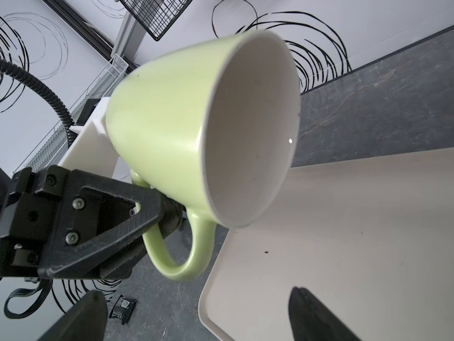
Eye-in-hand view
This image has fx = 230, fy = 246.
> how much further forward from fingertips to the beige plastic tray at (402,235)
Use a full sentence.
The remaining forward travel before the fingers are even with the beige plastic tray is 12 centimeters.
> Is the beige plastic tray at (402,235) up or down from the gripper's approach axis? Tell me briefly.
Go down.
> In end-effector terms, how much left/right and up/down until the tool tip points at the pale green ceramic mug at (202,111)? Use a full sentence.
Centering the claw on the pale green ceramic mug means moving it 0 centimeters to the right and 7 centimeters up.
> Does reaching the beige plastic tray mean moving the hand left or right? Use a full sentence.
For alignment with the beige plastic tray, the direction of travel is right.
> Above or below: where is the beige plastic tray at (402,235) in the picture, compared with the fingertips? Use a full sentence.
In the picture, the beige plastic tray at (402,235) is above the fingertips.
